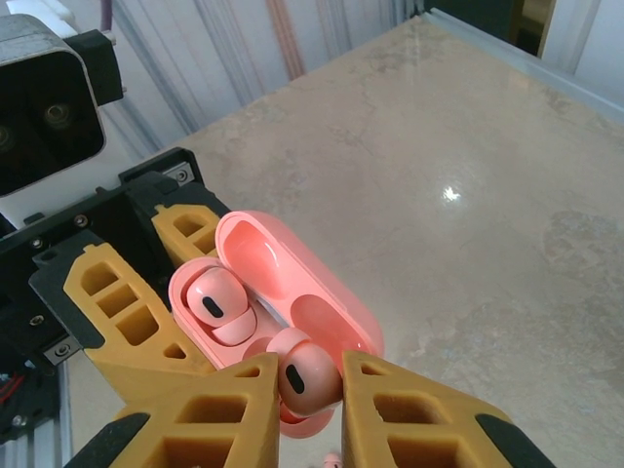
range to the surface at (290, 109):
24.5in
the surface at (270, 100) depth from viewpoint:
25.6in
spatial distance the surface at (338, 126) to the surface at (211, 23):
10.7in
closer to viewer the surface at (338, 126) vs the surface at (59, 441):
The surface at (59, 441)
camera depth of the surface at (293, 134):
23.1in
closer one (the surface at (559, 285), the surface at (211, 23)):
The surface at (559, 285)
